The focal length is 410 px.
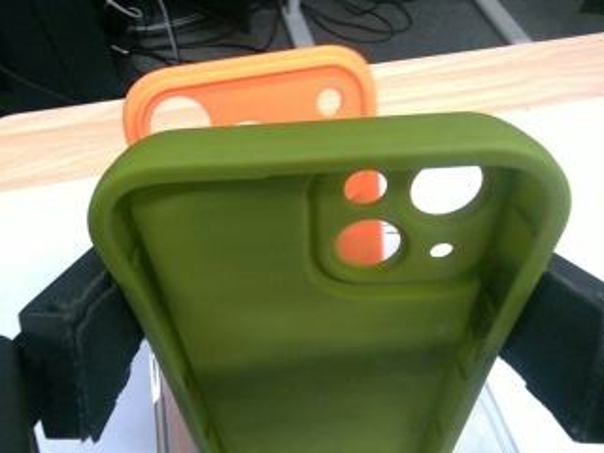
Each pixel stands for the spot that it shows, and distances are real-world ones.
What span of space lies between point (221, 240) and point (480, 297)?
0.052m

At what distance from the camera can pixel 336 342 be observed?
0.296 feet

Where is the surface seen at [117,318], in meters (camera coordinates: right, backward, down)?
(-0.034, -0.074, 0.017)

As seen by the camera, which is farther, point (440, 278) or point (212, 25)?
point (212, 25)

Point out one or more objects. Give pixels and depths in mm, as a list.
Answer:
- olive-green silicone phone case [321, 302]: 84 mm

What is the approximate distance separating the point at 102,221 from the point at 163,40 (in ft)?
5.178

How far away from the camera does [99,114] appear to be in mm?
315

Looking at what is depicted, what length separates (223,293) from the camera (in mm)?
81

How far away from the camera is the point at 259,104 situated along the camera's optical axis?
12.8cm

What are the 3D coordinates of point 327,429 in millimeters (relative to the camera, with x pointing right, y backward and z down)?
(7, -114, 56)

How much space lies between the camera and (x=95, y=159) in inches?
11.45

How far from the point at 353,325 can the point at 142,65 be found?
1486 mm

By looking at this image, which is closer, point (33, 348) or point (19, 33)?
point (33, 348)

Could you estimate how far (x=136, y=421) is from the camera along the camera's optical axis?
0.608 feet

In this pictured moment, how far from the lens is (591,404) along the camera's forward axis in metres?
0.068

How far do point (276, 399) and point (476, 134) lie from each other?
0.248 ft

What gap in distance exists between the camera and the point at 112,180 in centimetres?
6.0

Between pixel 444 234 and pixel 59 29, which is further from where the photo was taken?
pixel 59 29
